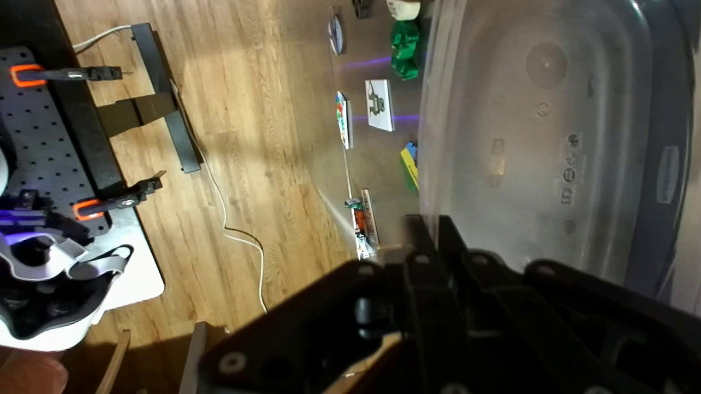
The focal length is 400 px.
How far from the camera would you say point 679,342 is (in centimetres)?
9.2

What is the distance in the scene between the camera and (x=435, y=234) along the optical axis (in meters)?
0.156

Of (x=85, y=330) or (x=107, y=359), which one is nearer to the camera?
(x=85, y=330)

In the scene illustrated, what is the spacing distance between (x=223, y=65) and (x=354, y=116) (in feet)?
4.311

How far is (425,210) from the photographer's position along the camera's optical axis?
0.162 meters

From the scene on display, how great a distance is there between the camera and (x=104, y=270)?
0.682 m

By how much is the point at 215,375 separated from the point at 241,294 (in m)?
2.028

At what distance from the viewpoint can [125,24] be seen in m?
1.591

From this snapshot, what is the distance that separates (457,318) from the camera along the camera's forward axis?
0.093 m

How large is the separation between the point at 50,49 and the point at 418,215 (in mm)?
685

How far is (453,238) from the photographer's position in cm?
14.5

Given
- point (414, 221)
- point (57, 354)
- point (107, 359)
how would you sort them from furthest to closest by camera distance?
1. point (107, 359)
2. point (57, 354)
3. point (414, 221)

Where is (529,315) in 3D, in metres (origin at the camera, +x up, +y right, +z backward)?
(-0.027, 0.041, -0.093)

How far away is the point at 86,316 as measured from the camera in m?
0.637

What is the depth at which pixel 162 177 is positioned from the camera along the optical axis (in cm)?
176.7

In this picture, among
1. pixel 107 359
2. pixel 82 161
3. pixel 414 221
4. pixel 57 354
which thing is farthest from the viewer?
pixel 107 359

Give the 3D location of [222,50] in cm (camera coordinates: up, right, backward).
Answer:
(62.3, -55.2, -170.2)

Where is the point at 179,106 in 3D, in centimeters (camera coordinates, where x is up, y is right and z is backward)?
(38.7, -73.2, -170.5)

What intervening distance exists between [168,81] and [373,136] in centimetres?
142.6

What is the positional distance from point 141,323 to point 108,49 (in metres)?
1.225

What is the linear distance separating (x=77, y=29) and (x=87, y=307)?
4.564 feet

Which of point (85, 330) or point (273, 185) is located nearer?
point (85, 330)

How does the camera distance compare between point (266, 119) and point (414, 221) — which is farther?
point (266, 119)
